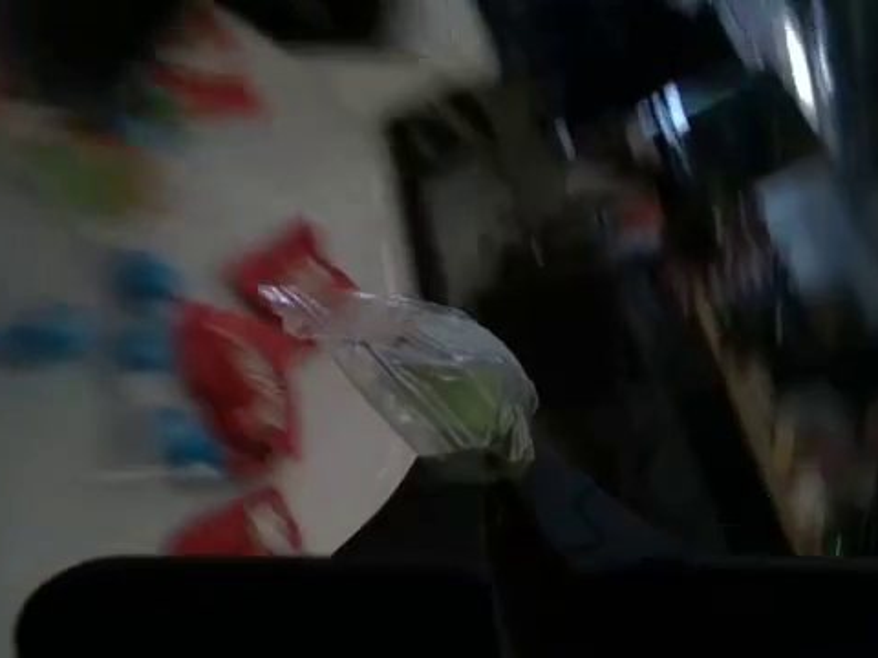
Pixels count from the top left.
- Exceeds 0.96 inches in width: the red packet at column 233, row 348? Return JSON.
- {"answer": true}
